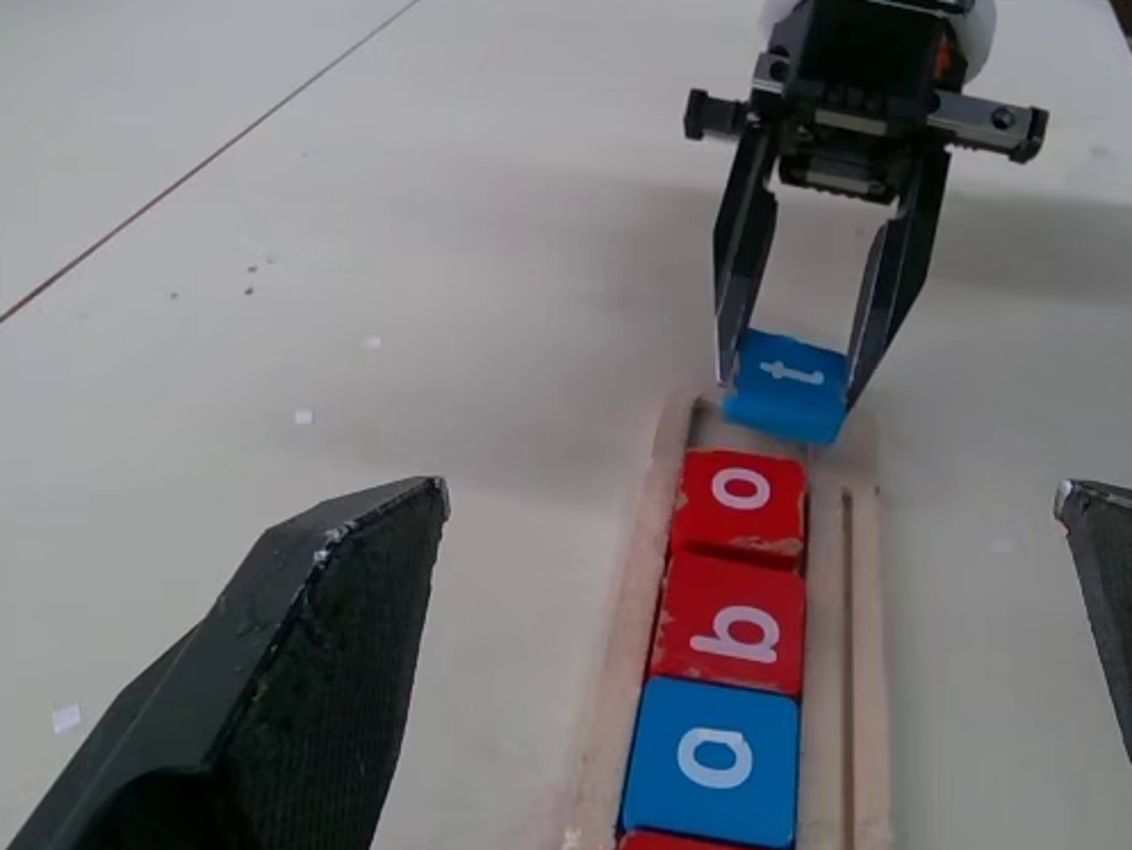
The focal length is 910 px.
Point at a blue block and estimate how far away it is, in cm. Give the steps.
Pixel: (714, 750)
Edge pixels: (632, 752), (797, 773)
Size in pixels = √((797 - 632)² + (773 - 752)²) = 166 px
True size ≈ 3.1 cm
Depth = focal length × true size / size in pixels = 910 × 3.1 / 166 = 17.0 cm
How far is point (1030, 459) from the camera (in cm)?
25.5
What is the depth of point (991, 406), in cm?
26.9
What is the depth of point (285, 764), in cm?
6.5
